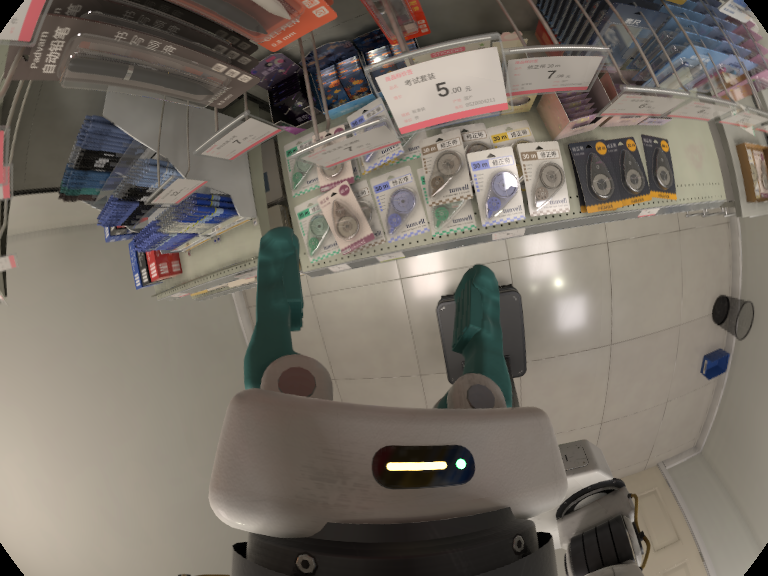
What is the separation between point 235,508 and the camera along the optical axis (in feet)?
0.092

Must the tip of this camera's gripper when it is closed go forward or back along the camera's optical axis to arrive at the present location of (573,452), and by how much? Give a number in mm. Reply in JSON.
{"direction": "forward", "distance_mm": 185}

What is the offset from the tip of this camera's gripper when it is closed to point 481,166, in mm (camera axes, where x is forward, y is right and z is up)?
(357, 189, 224)

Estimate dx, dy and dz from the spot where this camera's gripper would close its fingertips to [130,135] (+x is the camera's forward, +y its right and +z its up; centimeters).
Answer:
(13.7, -40.1, 23.1)

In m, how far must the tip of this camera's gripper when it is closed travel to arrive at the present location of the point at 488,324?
0.053

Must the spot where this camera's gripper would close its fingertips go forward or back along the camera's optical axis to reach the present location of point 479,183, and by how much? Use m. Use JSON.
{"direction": "forward", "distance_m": 0.371}

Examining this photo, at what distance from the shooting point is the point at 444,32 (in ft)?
1.394

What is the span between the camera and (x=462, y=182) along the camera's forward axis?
0.498 m

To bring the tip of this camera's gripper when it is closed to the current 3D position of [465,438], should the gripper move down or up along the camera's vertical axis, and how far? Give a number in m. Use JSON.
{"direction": "down", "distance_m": 0.040}

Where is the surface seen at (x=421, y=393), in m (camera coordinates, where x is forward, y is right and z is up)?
(1.652, 0.236, -0.664)

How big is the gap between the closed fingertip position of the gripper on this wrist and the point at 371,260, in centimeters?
51.9

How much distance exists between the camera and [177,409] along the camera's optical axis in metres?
1.218

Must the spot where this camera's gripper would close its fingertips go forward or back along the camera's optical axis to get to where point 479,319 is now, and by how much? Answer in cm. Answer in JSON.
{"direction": "back", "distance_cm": 2.5}

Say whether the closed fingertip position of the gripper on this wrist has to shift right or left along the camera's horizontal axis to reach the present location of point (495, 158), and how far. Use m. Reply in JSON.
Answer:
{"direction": "right", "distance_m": 0.217}

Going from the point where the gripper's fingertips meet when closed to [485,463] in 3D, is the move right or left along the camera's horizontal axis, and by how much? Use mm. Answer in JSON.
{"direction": "right", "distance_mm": 20}

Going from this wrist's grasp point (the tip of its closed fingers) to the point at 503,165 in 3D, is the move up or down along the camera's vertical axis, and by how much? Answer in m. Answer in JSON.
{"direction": "up", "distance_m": 0.228}

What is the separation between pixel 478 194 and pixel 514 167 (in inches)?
3.73

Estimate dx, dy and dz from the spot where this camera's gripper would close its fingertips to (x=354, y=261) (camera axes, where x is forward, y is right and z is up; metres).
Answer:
(0.510, -0.067, 0.050)

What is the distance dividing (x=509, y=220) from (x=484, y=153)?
143 mm

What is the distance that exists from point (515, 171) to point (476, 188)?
0.294 ft
